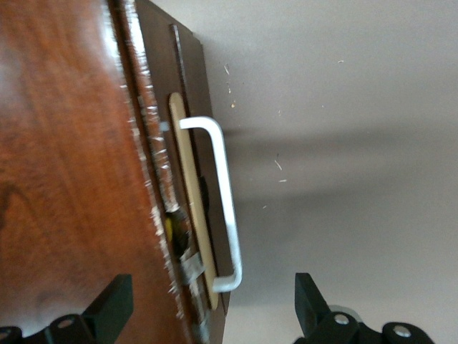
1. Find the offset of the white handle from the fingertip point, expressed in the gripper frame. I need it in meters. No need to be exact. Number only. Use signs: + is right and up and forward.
0.01, -0.05, 0.10
